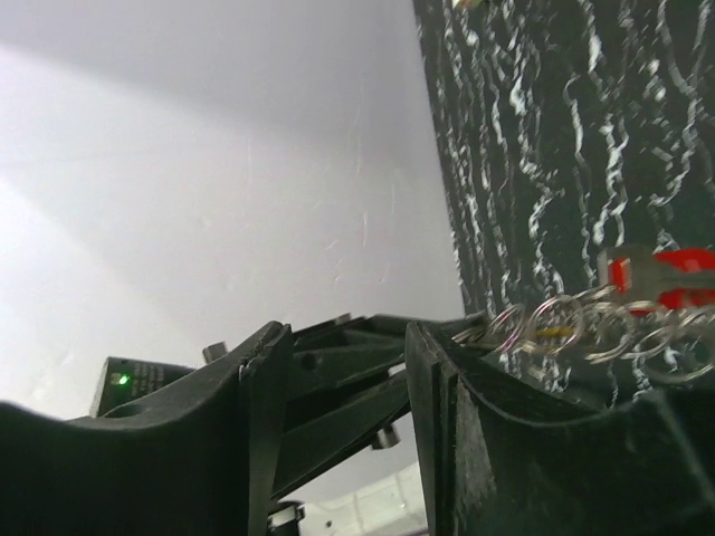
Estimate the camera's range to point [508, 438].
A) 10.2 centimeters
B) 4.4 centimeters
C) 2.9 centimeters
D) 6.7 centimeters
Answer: D) 6.7 centimeters
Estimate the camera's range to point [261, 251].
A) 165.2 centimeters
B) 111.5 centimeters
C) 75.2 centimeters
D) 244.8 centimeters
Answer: C) 75.2 centimeters
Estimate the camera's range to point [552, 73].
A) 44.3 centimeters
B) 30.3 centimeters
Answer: A) 44.3 centimeters
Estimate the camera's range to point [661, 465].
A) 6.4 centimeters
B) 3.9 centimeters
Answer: B) 3.9 centimeters
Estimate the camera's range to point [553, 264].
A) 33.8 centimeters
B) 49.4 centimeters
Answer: B) 49.4 centimeters
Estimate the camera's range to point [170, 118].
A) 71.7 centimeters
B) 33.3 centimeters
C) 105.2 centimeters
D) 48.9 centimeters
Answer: A) 71.7 centimeters
